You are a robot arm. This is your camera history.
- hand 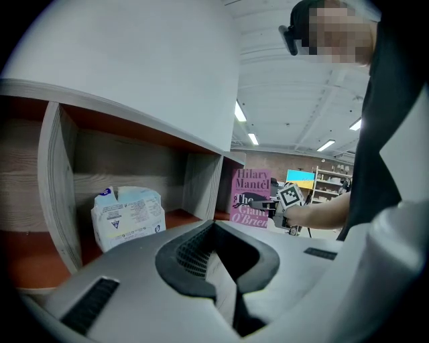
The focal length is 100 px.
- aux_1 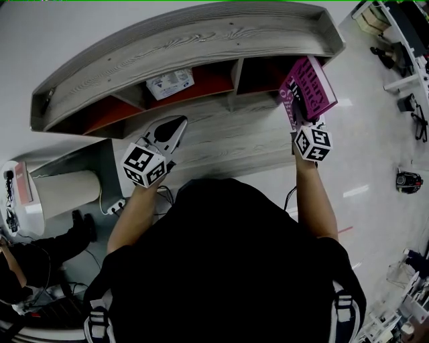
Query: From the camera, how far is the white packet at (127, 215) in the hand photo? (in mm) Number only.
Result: 131
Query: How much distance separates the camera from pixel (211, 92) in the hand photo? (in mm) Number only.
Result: 382
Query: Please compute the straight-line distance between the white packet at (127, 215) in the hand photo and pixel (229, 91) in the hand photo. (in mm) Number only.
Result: 713
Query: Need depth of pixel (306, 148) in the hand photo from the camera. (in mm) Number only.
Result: 3351
